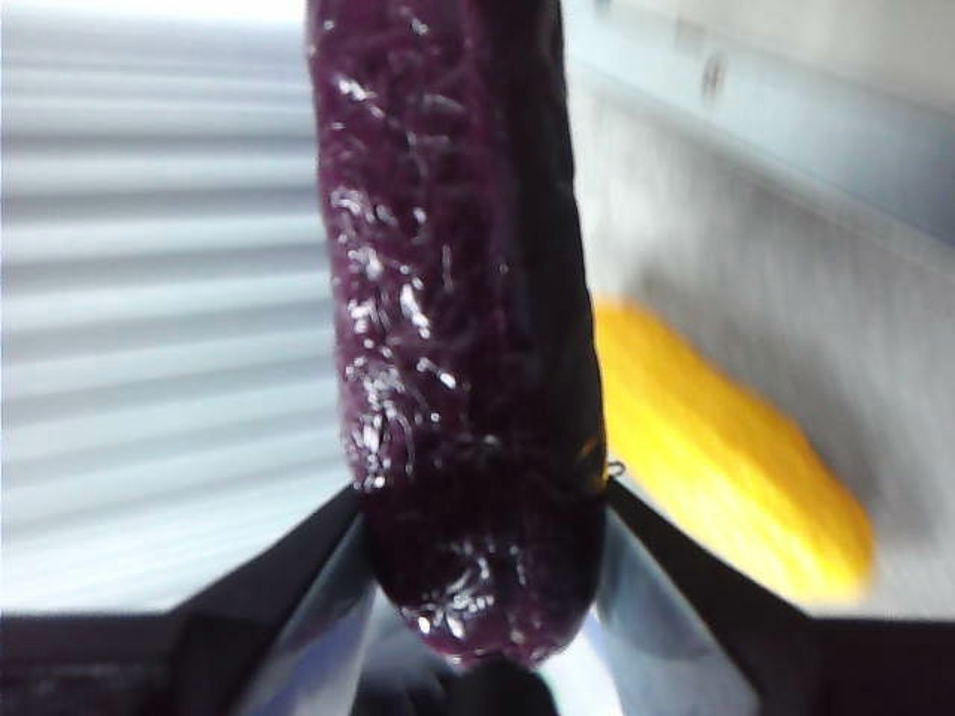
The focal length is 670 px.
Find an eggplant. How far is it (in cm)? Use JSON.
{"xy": [455, 330], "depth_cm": 9.3}
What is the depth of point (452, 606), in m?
0.103
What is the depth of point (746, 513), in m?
0.198
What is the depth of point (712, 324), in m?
0.245
